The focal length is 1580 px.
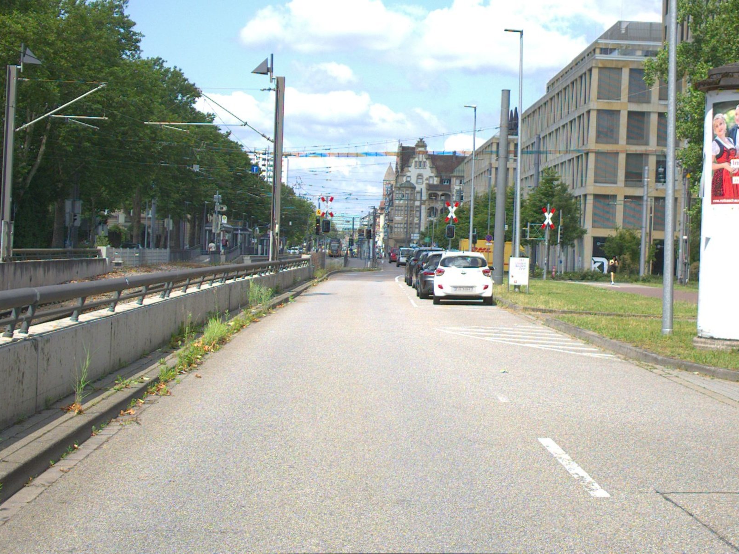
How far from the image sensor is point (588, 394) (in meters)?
17.8

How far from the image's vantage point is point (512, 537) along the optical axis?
28.7 ft

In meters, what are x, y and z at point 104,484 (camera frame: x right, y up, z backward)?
(-1.76, -1.37, -10.54)

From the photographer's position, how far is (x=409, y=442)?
1305 cm

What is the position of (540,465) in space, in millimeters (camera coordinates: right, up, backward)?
(1265, -1386, -11704)

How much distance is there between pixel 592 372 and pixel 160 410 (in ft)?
25.2

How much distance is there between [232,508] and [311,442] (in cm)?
332

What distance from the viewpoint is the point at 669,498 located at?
33.9 ft

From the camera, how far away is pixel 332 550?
8.36 metres

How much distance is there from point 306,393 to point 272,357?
550cm

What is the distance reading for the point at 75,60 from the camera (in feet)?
262

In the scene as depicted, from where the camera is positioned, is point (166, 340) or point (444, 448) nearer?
point (444, 448)

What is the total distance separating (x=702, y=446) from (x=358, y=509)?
4414 mm

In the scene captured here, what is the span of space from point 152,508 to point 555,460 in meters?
3.60

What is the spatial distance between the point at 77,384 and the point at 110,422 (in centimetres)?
113

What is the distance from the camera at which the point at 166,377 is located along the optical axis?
17637mm

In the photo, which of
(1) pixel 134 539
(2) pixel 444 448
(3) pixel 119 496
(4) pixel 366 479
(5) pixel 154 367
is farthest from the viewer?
(5) pixel 154 367

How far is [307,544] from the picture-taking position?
8.51 meters

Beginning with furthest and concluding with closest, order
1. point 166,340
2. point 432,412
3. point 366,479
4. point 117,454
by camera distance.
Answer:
point 166,340 > point 432,412 > point 117,454 > point 366,479

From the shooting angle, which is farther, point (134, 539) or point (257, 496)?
point (257, 496)

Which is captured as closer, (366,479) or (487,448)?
(366,479)

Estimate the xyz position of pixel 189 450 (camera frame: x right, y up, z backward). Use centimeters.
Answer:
(-140, -134, -1236)

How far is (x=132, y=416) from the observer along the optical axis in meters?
14.2
